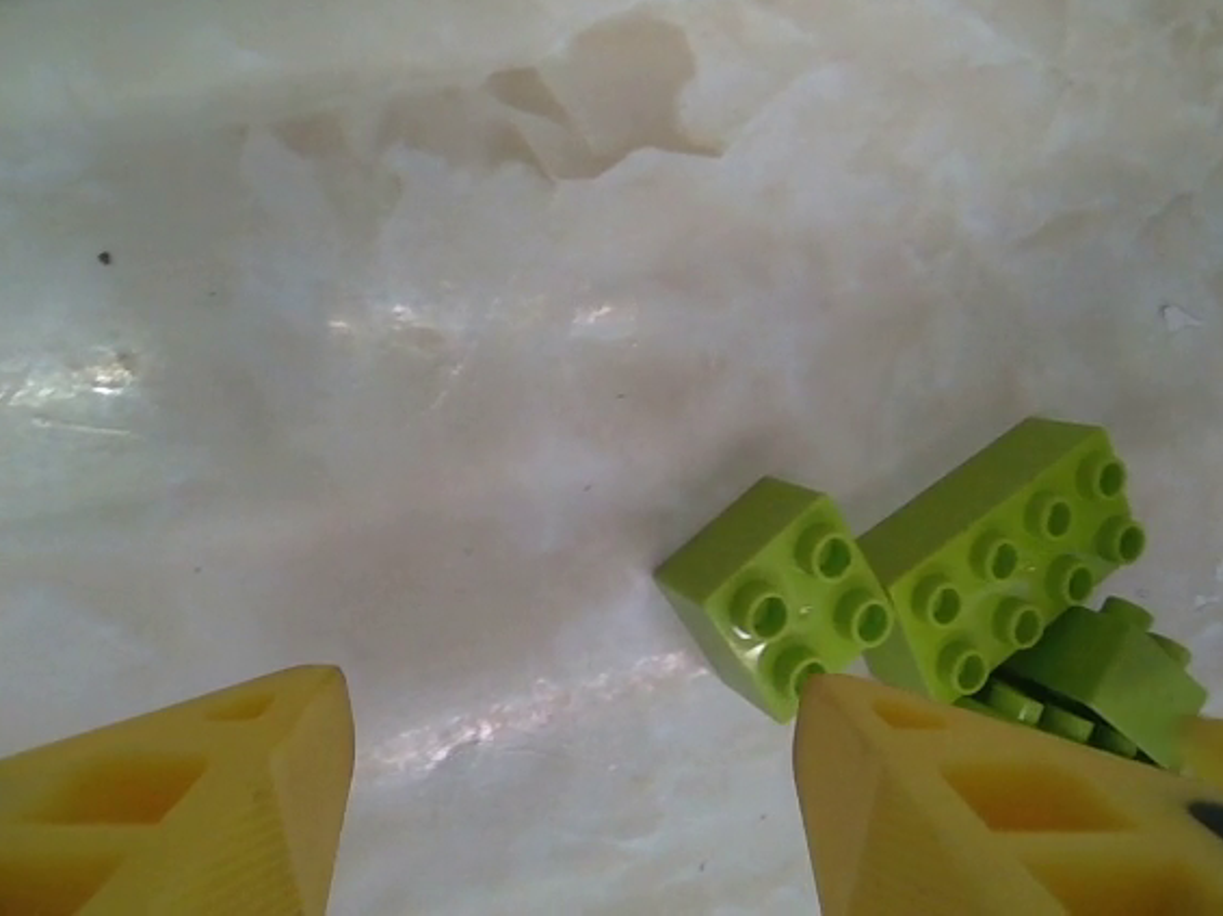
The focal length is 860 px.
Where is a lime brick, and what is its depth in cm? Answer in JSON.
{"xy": [778, 592], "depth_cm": 14.8}
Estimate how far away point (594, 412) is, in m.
0.158
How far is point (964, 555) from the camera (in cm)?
16.8
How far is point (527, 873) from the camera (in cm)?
16.1
